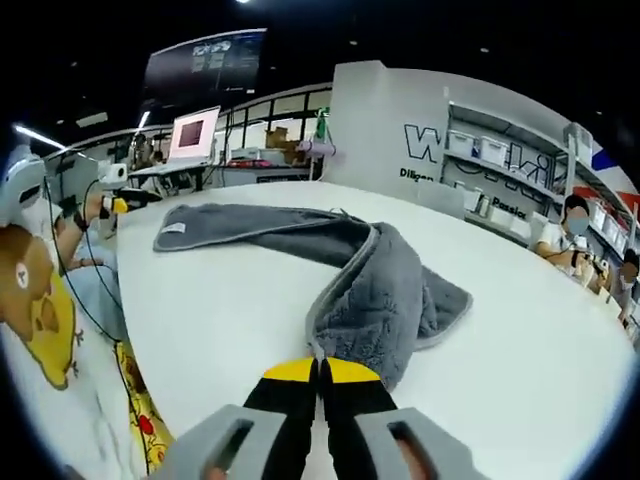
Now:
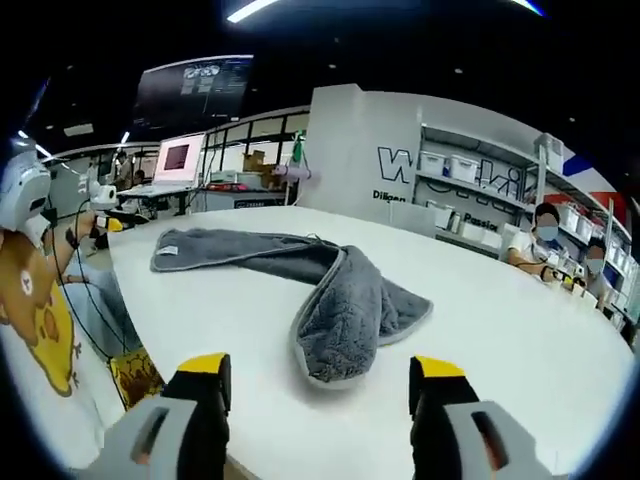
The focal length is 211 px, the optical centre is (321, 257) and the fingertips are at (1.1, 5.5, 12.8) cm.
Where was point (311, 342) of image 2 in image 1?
[334, 338]
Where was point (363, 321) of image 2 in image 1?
[402, 317]
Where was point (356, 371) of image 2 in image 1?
[388, 379]
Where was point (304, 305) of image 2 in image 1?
[325, 291]
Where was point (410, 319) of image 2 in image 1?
[448, 316]
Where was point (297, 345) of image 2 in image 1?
[314, 339]
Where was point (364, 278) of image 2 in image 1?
[403, 263]
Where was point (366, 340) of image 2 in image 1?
[404, 341]
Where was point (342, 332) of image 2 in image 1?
[376, 330]
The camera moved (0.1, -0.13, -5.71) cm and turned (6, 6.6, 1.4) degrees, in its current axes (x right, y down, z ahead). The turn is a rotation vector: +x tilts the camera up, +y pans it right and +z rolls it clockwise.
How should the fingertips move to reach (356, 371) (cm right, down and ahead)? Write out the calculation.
In image 1: (388, 379)
Lens distortion: too large to triangulate
Estimated depth ≈ 16.2 cm
Right of the camera ≈ 3.0 cm
Down from the camera ≈ 9.8 cm
Offset = (right, down, depth) − fingertips = (3.0, 9.8, 16.2) − (1.1, 5.5, 12.8) = (1.9, 4.3, 3.4) cm
Between the fingers? no
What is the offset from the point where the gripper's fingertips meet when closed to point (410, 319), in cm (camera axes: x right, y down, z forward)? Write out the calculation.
In image 1: (448, 316)
Lens distortion: too large to triangulate
Estimated depth ≈ 28.2 cm
Right of the camera ≈ 13.1 cm
Down from the camera ≈ 9.1 cm
Offset = (right, down, depth) − fingertips = (13.1, 9.1, 28.2) − (1.1, 5.5, 12.8) = (12.0, 3.6, 15.4) cm
Between the fingers? no
